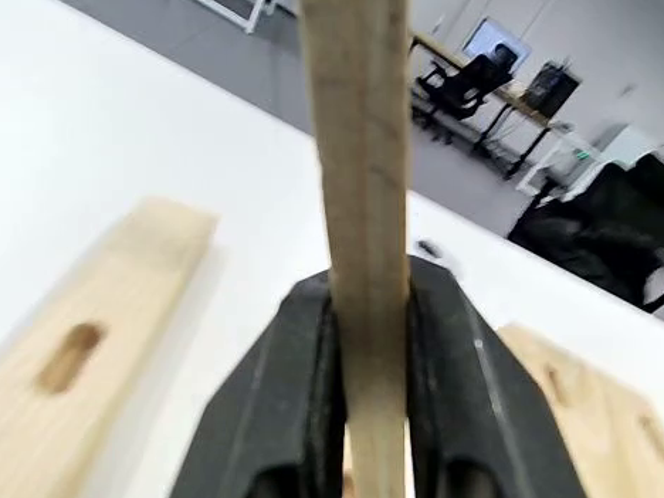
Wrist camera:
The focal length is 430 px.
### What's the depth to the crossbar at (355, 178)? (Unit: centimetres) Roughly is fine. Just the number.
6

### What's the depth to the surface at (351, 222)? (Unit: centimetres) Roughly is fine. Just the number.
6

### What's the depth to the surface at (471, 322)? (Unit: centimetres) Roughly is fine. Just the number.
7

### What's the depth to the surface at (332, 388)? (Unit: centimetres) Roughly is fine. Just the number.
7

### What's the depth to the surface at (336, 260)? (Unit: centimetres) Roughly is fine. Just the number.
6

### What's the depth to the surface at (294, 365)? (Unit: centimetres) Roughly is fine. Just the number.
6

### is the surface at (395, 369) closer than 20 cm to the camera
Yes

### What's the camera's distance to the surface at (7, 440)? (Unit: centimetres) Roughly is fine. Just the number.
14

